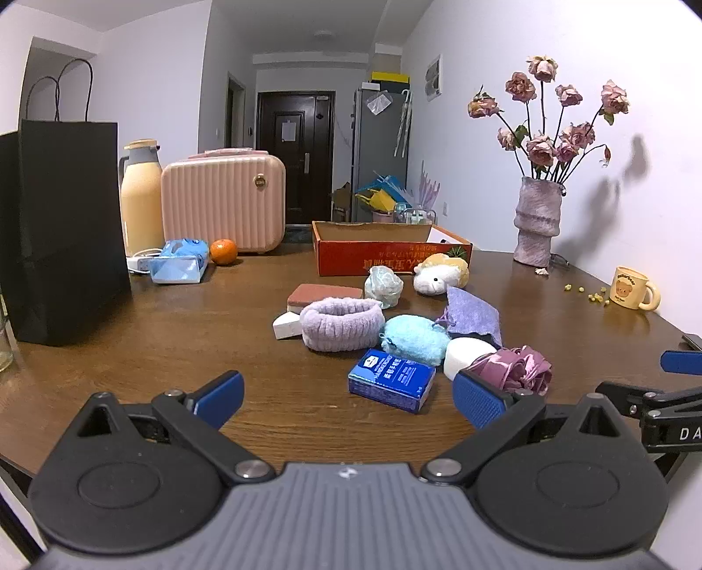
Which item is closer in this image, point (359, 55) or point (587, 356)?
point (587, 356)

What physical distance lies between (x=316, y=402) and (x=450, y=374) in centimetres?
14.5

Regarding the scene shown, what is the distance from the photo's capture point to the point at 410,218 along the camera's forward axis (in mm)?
2229

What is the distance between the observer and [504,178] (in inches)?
52.83

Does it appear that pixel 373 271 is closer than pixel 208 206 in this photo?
Yes

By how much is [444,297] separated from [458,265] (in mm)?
69

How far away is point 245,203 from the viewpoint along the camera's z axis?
2.333 ft

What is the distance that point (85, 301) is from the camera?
0.41 m

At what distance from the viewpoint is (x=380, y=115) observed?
9.657ft

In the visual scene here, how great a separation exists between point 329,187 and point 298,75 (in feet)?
6.17

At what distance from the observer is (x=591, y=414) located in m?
0.07

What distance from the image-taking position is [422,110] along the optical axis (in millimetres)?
2559

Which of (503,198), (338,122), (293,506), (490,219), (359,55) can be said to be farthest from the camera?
(338,122)

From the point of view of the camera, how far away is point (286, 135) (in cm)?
454.8

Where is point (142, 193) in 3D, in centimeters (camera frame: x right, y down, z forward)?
(-52.0, -24.9, 67.8)

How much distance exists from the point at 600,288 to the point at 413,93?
9.312 feet

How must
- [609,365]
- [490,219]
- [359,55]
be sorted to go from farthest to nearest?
[359,55]
[490,219]
[609,365]

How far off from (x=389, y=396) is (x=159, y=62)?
342.8cm

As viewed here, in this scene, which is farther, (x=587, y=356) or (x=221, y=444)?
(x=587, y=356)

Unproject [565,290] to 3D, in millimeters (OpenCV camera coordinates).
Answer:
(499, -6, 638)

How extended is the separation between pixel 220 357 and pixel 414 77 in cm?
329.9

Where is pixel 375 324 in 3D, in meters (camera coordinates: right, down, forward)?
(0.030, 0.037, 0.378)

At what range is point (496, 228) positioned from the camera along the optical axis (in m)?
1.46
